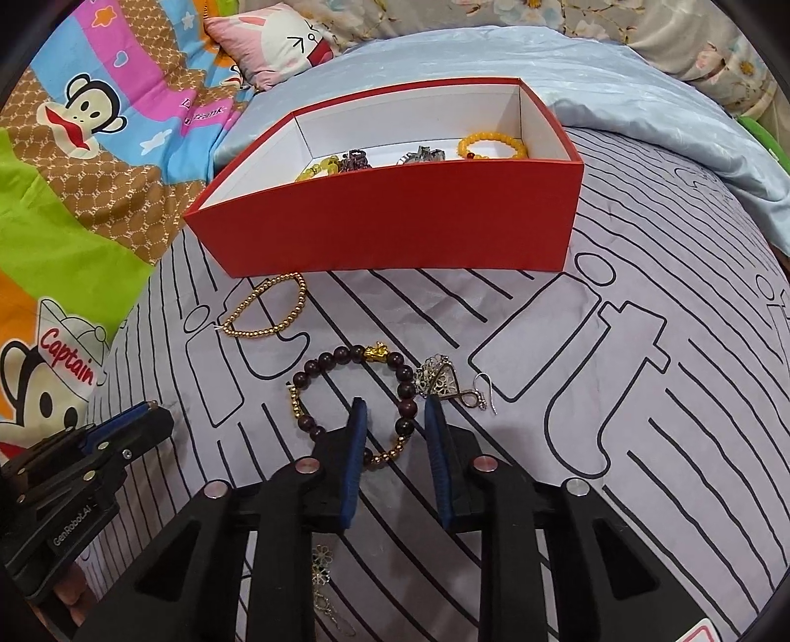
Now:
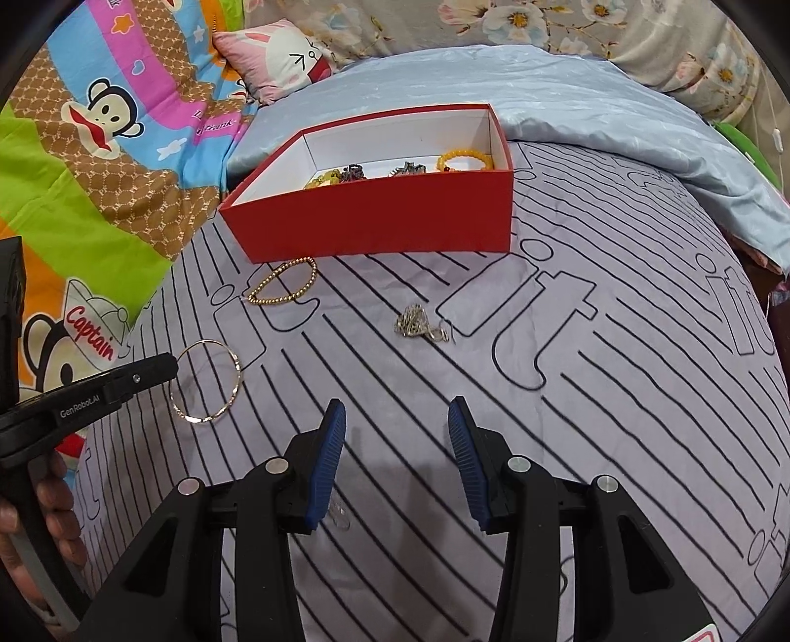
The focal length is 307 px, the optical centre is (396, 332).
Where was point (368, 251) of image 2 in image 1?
[374, 265]
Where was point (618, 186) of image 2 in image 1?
[669, 185]
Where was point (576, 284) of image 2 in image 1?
[645, 320]
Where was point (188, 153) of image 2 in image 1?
[174, 145]
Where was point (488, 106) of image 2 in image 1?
[518, 81]
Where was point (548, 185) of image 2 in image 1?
[596, 180]
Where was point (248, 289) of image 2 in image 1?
[224, 314]
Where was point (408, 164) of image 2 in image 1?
[422, 149]
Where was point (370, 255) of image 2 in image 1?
[376, 271]
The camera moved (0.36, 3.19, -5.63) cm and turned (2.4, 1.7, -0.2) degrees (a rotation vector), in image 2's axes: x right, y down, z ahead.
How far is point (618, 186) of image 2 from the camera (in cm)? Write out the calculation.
In image 1: (669, 185)
Lens distortion: too large to triangulate
Depth ≈ 23.3 cm
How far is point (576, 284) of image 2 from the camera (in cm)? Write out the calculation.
In image 1: (645, 320)
Lens distortion: too large to triangulate
Depth ≈ 18.0 cm
